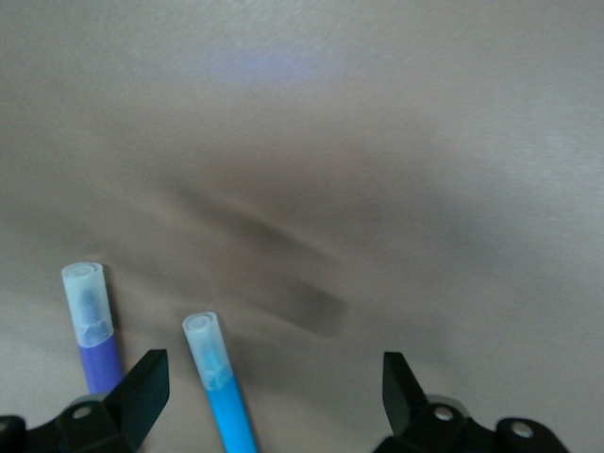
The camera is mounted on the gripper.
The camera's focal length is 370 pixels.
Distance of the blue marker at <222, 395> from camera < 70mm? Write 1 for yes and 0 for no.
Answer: 0
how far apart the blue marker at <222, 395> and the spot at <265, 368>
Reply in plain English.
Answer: Roughly 24mm.
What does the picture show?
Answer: Two capped markers, one purple and one blue, lie on a plain grey surface near the black jaws of a gripper.
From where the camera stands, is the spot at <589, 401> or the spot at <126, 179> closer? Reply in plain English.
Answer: The spot at <126, 179> is closer.
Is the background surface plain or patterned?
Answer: The surface is plain, with only soft shadows and a faint sheen on it.
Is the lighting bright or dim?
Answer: Dim
